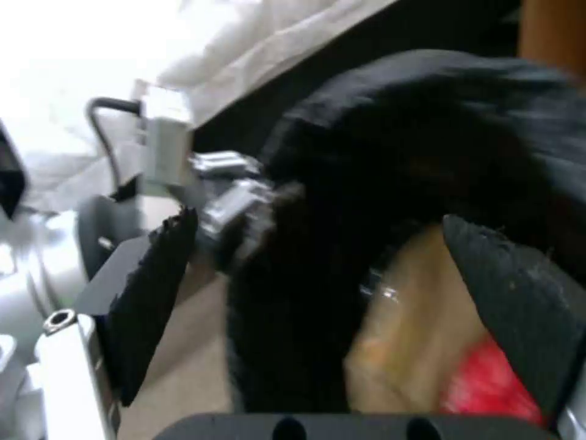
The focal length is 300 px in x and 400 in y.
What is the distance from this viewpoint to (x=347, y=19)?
50.1cm

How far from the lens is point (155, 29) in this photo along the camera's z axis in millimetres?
404

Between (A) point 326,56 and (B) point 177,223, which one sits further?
(A) point 326,56

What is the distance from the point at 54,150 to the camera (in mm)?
415

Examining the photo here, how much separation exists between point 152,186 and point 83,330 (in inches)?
6.18

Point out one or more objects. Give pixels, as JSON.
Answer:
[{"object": "crumpled brown paper bag", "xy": [415, 330]}, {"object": "red-and-white packet", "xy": [489, 385]}]

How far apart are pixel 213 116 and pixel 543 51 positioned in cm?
64.6

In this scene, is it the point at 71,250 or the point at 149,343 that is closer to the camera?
the point at 149,343

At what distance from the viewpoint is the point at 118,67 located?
1.305ft

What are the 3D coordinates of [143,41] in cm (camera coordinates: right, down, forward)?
(-20.6, -18.4, 40.2)

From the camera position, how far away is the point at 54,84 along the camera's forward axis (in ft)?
1.281

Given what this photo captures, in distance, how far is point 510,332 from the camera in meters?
0.087

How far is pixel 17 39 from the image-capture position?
0.373 m

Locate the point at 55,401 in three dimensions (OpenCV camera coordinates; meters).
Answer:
(-0.045, 0.026, 0.056)

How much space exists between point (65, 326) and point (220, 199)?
0.515 feet

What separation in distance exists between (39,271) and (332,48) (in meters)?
0.505

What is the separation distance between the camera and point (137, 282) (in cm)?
8.0

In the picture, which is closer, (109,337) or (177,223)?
(109,337)
